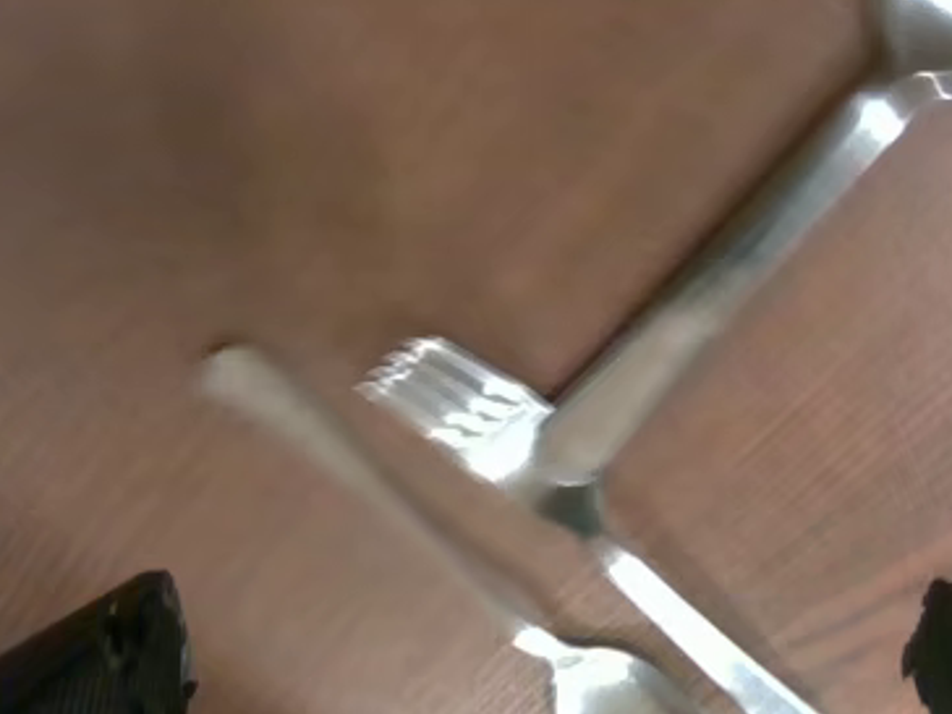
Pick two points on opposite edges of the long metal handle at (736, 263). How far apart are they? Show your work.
True size ≈ 13.3 cm
Opposite edges: (543, 475), (905, 80)
Size in pixels = √((905 - 543)² + (475 - 80)²) = 536 px
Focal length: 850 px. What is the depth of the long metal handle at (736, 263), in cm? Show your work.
Depth = focal length · true size / size in pixels = 850 · 13.3 / 536 = 21.1 cm
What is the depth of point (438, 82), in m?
0.206
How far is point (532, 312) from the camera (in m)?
0.218
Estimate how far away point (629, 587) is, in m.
0.237
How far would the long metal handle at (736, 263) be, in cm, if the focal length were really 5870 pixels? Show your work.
Depth = focal length · true size / size in pixels = 5870 · 13.3 / 536 = 145.7 cm
